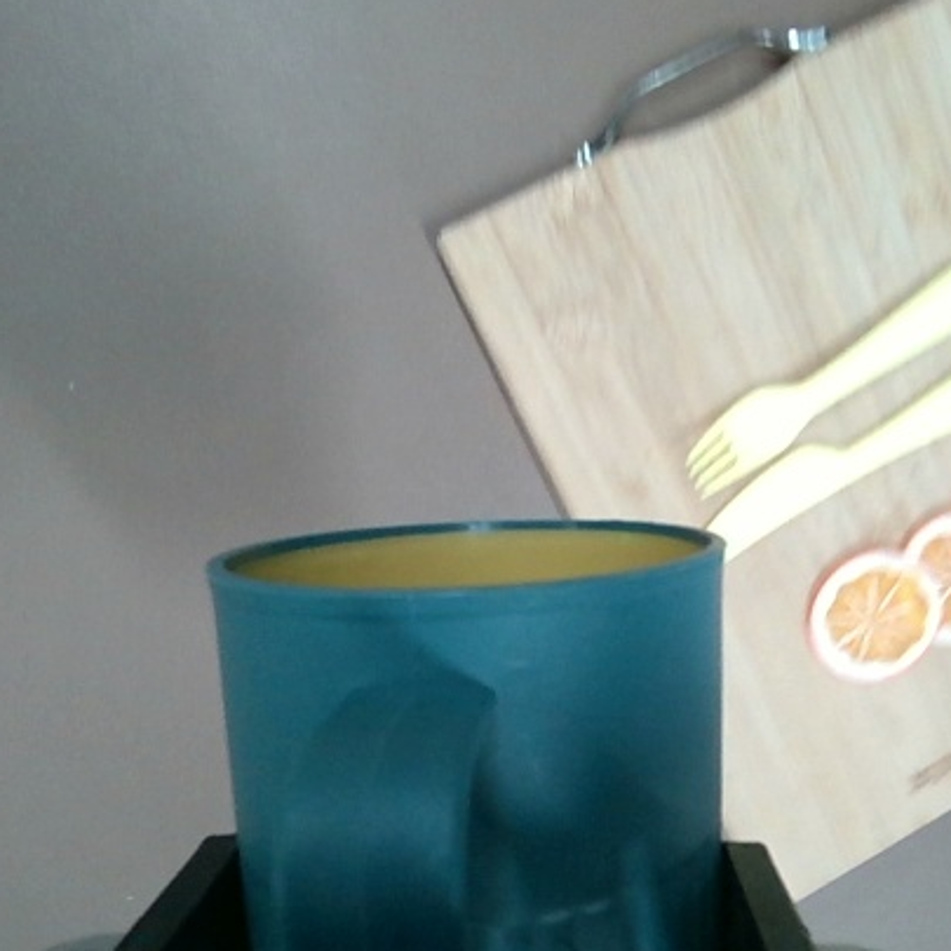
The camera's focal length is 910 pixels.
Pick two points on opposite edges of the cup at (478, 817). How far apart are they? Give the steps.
Physical size ≈ 6.7 cm
Edges: (238, 817), (719, 817)
Size in the image = 719 − 238 = 481 px
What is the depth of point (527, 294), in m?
0.342
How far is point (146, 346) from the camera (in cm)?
33.2
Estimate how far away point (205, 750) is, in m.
0.362
